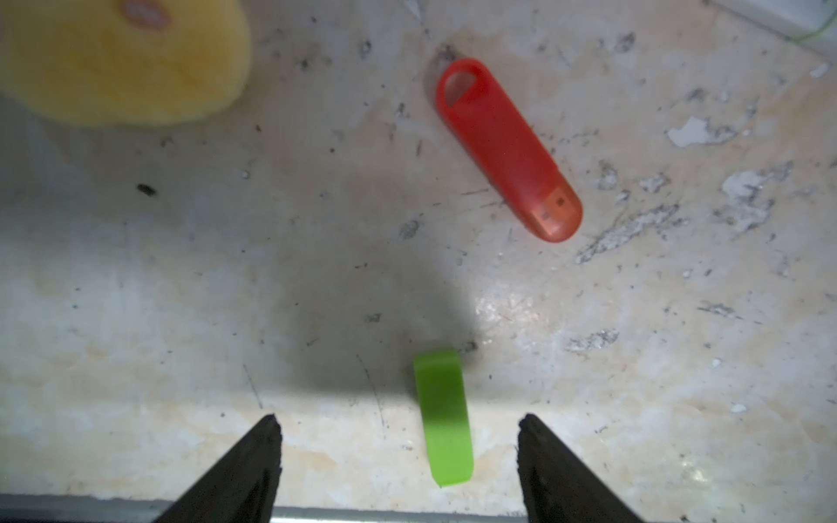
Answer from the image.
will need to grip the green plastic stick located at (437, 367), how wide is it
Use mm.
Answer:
It measures about 18mm.
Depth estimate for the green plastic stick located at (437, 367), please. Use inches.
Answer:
It's about 4.4in away.
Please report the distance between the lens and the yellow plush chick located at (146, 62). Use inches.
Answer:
2.6in, roughly.
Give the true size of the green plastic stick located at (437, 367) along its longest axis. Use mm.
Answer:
It's about 56mm long.
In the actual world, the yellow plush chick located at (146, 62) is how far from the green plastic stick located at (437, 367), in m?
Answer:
About 0.116m apart.
